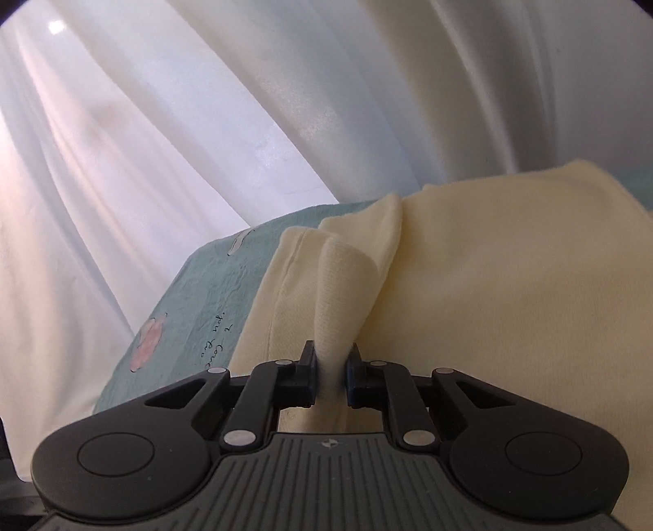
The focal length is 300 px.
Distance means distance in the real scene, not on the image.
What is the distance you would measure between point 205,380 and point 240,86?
0.431 m

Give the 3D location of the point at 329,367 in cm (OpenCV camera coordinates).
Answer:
(-0.1, 3.3, 11.3)

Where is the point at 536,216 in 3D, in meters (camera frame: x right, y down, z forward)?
(0.161, -0.049, 0.195)

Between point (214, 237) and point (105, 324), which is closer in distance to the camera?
point (105, 324)

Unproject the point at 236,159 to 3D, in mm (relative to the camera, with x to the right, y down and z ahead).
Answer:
(-168, -213, 491)

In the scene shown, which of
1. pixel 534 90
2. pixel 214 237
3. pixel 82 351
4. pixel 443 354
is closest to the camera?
pixel 443 354

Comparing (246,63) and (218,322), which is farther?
(218,322)

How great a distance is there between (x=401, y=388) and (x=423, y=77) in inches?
12.21

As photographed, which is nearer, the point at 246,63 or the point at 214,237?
the point at 246,63

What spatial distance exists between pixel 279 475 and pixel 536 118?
402 millimetres

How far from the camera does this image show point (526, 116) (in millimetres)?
266

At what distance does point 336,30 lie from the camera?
24.7cm

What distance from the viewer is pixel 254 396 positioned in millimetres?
74

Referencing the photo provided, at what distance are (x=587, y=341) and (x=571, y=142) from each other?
0.287m

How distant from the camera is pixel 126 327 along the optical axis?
58.3 cm

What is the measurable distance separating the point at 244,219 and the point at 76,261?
410 mm

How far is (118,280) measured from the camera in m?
0.571

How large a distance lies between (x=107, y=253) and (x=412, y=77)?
0.673 m

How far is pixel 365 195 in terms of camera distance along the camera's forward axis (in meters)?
0.441

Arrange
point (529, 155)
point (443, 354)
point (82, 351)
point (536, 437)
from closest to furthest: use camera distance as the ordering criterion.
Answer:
point (536, 437) < point (443, 354) < point (529, 155) < point (82, 351)

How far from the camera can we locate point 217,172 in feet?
1.696

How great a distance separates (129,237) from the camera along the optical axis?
1.920 ft

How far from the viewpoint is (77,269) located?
1.649ft
